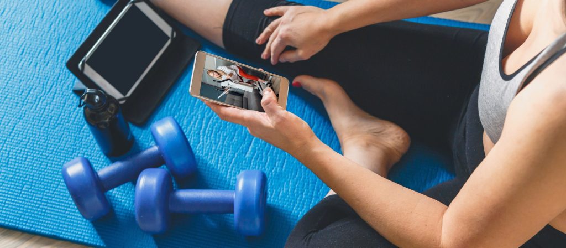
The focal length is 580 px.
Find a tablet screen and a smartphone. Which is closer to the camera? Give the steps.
Tablet screen: pixel (128, 50), depth: about 95.6 cm
Smartphone: pixel (234, 82), depth: about 82.5 cm
Comparison: 82.5 < 95.6
Answer: smartphone
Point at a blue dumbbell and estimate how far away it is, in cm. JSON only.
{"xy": [128, 168], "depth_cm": 90.2}
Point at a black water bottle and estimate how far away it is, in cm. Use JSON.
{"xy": [106, 122], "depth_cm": 87.6}
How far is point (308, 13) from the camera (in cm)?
89.4
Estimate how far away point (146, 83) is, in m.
0.988
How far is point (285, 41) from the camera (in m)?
0.891
